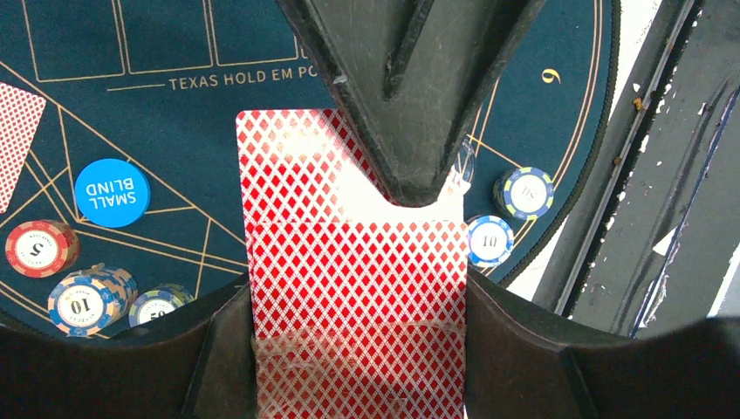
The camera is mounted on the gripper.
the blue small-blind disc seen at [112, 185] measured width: 2.0in.
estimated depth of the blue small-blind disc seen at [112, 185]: 10.6in.
